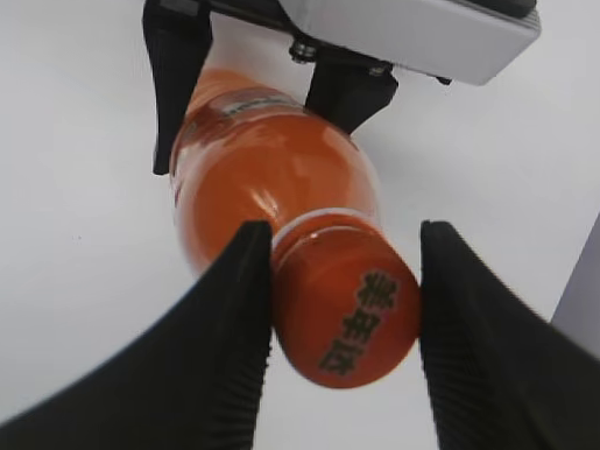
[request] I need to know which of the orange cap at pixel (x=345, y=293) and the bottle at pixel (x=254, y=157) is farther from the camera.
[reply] The bottle is more distant.
